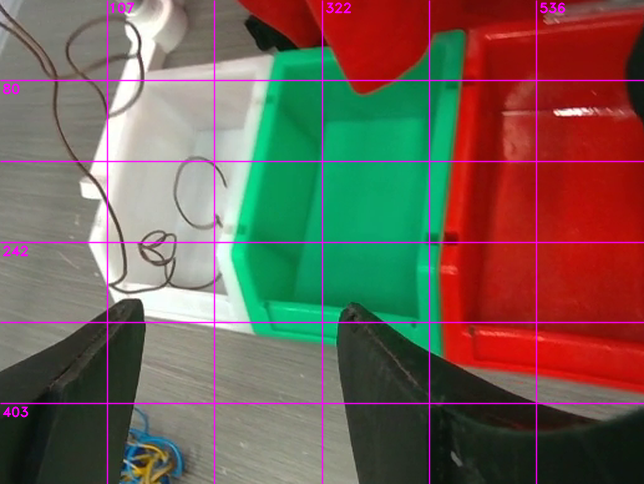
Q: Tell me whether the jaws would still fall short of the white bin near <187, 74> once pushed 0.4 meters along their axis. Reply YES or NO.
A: NO
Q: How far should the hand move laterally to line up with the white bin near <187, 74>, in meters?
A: 0.040 meters left
